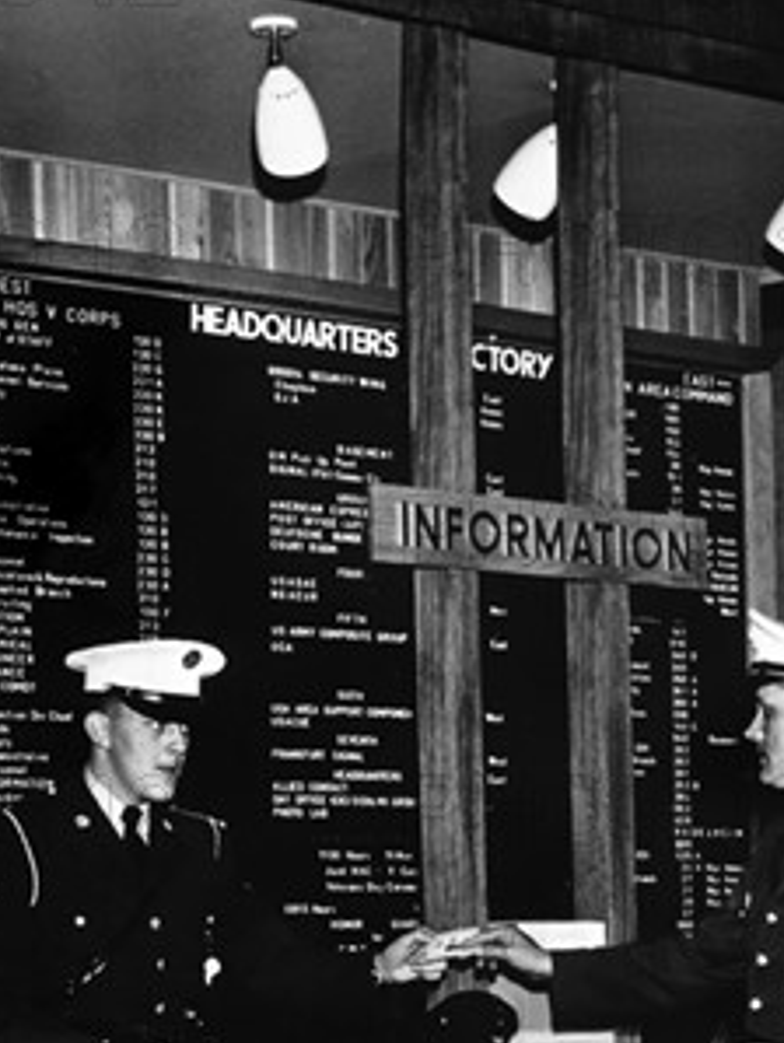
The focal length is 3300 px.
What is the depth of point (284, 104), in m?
5.844
